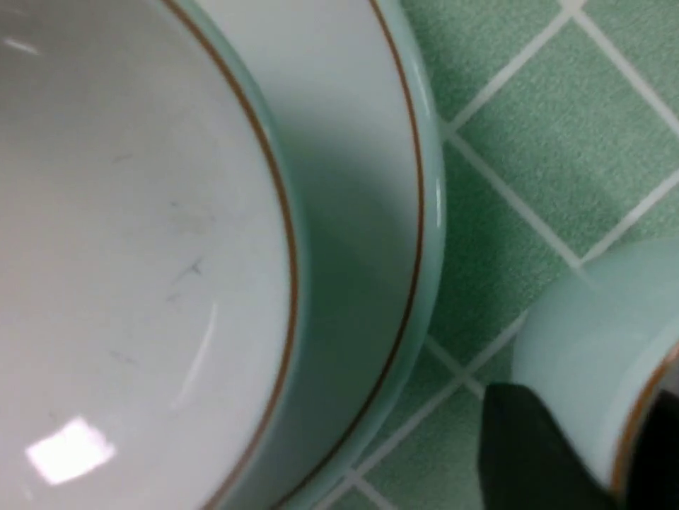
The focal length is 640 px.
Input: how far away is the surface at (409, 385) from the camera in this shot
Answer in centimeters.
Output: Its depth is about 15.6cm.
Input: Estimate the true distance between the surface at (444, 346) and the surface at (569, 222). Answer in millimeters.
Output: roughly 41mm
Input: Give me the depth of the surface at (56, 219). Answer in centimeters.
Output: Its depth is about 13.7cm.
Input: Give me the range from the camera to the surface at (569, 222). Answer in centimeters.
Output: About 14.9cm.
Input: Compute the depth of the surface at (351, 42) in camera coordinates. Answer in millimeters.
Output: It's about 132mm away.
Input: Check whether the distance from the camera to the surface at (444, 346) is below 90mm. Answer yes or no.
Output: no
